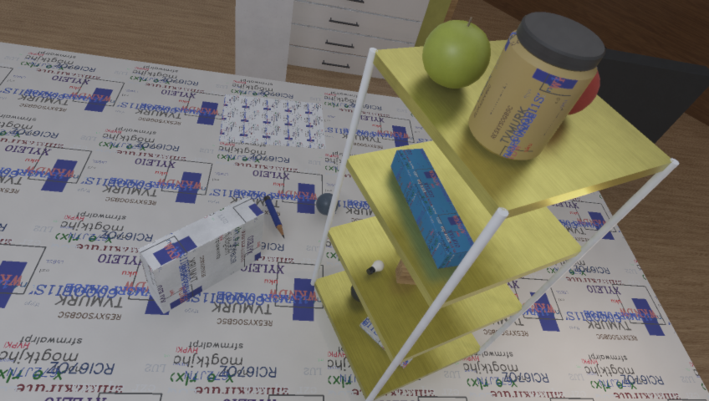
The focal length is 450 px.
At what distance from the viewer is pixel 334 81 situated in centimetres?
265.6

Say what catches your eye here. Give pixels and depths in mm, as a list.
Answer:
- ball (324, 203): 1098 mm
- box (202, 253): 842 mm
- jar (535, 84): 410 mm

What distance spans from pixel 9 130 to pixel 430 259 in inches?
43.62

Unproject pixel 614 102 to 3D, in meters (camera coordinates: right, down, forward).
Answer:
(1.318, -0.499, 2.279)

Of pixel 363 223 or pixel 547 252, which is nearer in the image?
pixel 547 252

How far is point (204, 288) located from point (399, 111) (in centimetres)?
86.5

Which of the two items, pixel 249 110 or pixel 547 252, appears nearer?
pixel 547 252

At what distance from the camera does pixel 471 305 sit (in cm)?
80.5

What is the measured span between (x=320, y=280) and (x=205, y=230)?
282 millimetres

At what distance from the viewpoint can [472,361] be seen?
959 mm

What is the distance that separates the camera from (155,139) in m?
1.19

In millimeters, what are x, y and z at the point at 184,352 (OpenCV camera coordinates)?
(-323, 288, 852)

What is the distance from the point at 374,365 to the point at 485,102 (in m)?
0.62

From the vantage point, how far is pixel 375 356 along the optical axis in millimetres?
906

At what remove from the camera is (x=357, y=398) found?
0.86 m

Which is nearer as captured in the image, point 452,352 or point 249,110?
point 452,352

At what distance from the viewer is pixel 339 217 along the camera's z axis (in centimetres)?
114.3

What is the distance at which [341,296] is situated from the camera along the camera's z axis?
3.214ft
